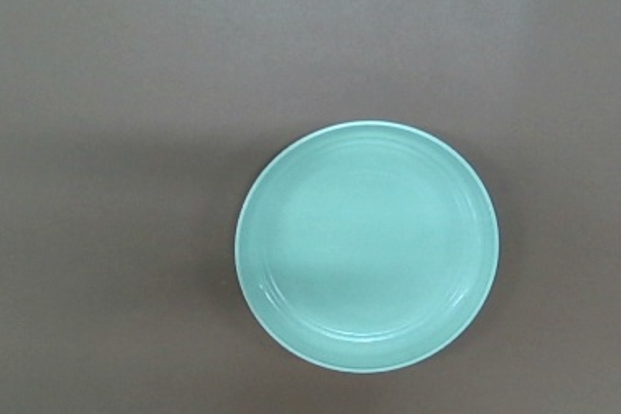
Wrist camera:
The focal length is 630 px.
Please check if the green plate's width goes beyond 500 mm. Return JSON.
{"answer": false}

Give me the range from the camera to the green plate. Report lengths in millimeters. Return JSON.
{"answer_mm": 490}

